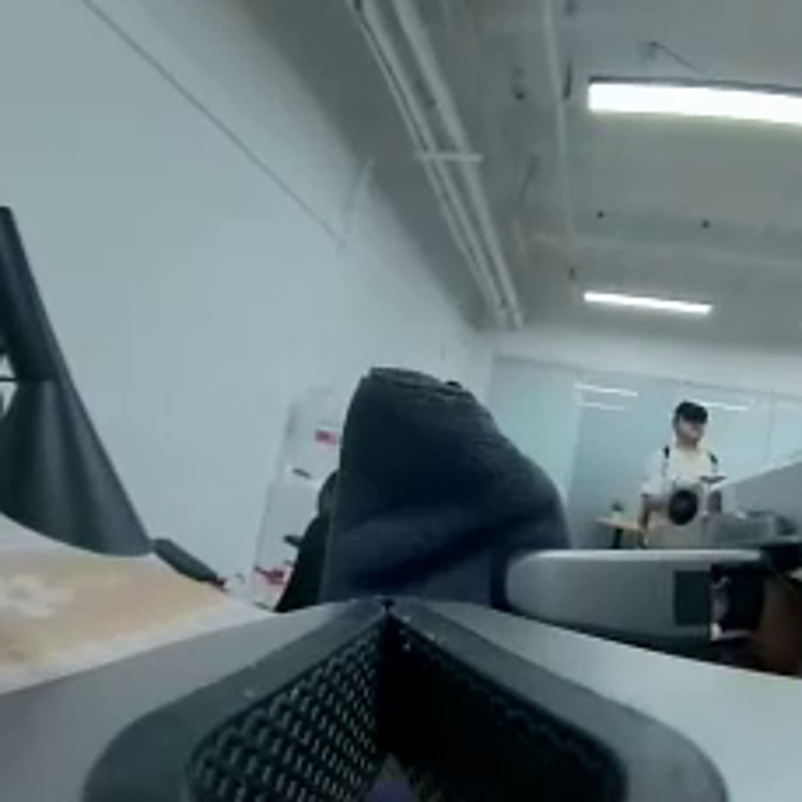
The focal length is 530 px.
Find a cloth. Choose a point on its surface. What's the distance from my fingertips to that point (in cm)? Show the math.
Where the fingertips would meet: pixel (417, 581), depth: about 11.0 cm
Cloth: pixel (436, 509), depth: about 17.1 cm
Forward = object depth - fingertip depth = 17.1 - 11.0 = 6.1 cm
Right of the fingertips: about 1.0 cm
Down from the fingertips: about 0.4 cm
Straight-line distance = sqrt(forward^2 + right^2 + down^2) = sqrt(6.1^2 + 1.0^2 + 0.4^2) = 6.2 cm
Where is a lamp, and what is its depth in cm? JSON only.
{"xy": [54, 478], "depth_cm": 36.5}
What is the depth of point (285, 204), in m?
2.378
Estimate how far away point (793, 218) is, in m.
4.004
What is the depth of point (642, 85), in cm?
206.8
